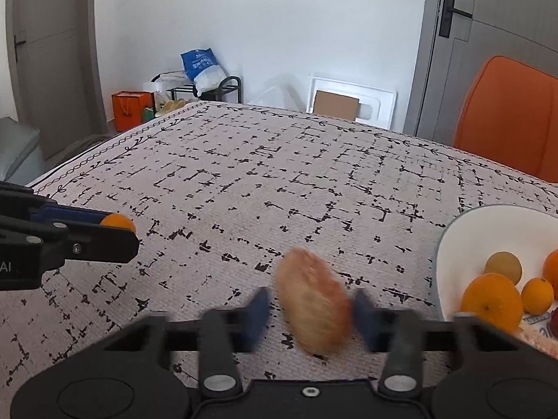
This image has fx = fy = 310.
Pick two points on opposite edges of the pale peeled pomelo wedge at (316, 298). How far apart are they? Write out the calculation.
True size ≈ 3.0 cm
Endpoints: (283, 312), (345, 288)
Apparent size = √((345 − 283)² + (312 − 288)²) = 66 px
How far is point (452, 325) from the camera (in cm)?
8.0
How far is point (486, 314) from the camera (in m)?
0.13
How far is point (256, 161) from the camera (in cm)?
30.9
